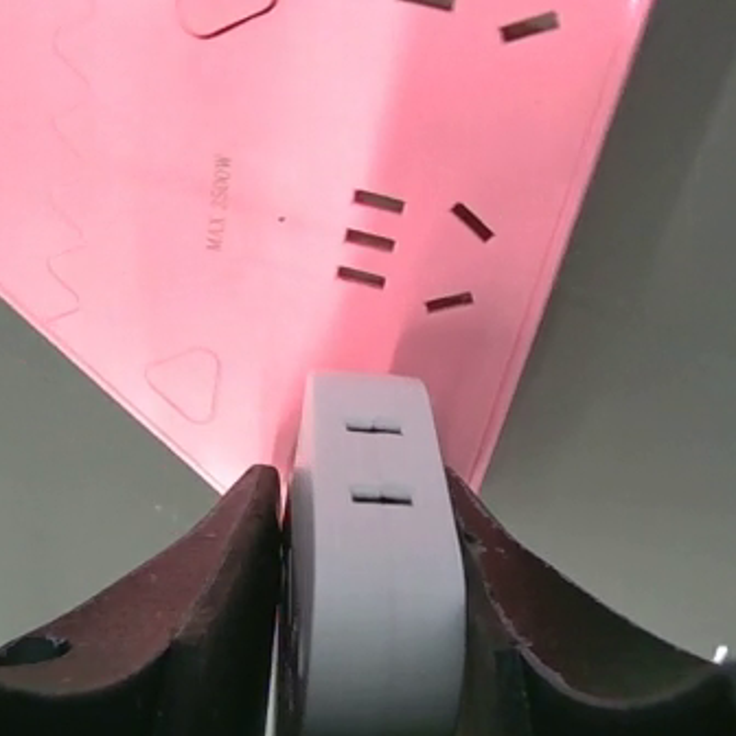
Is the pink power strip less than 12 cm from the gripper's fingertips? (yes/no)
yes

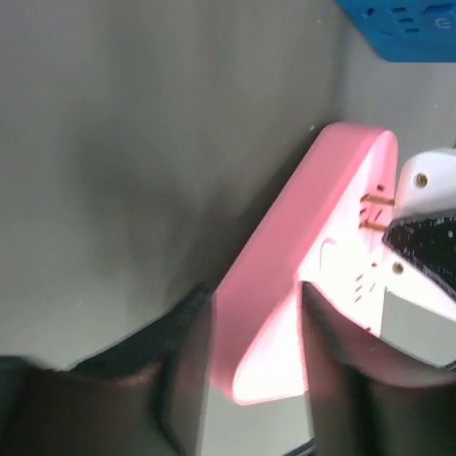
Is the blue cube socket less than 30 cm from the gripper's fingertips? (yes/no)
yes

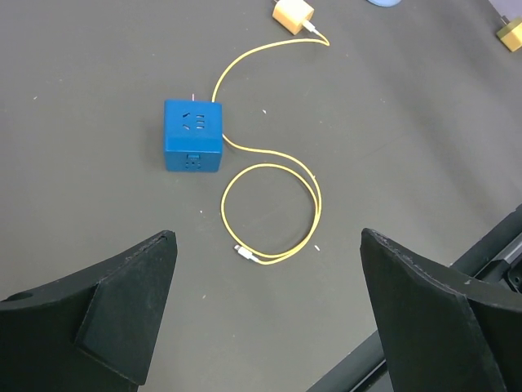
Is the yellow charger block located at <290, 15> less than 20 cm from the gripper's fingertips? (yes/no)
no

